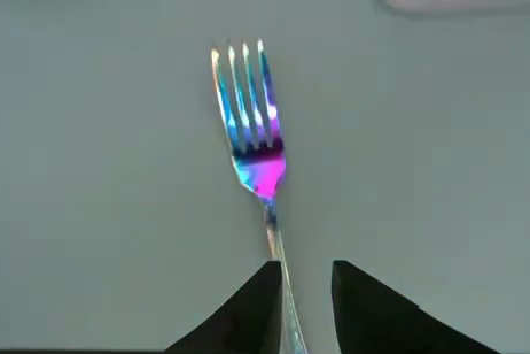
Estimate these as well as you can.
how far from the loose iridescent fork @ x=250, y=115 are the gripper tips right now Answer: The fingertips are 8.6 centimeters from the loose iridescent fork @ x=250, y=115.
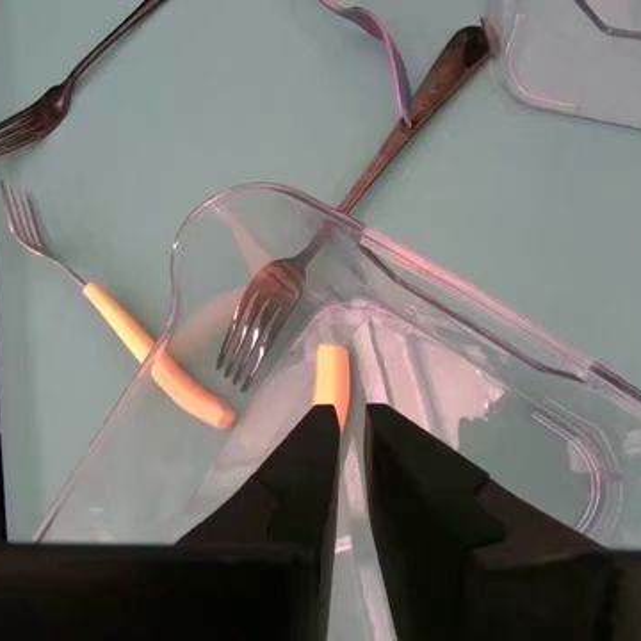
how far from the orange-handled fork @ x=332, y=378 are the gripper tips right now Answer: The fingertips are 14.0 centimeters from the orange-handled fork @ x=332, y=378.
